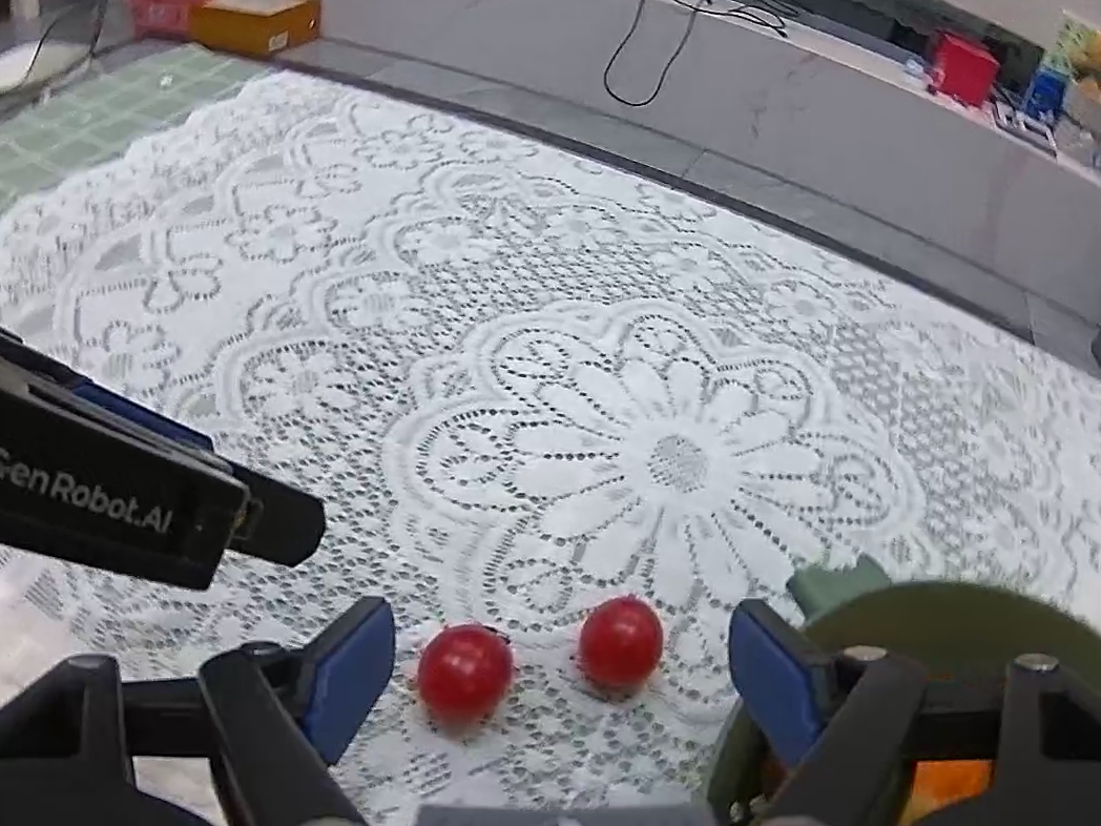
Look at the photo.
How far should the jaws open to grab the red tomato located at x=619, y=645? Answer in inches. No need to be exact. 1
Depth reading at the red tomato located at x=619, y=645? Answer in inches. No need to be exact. 10
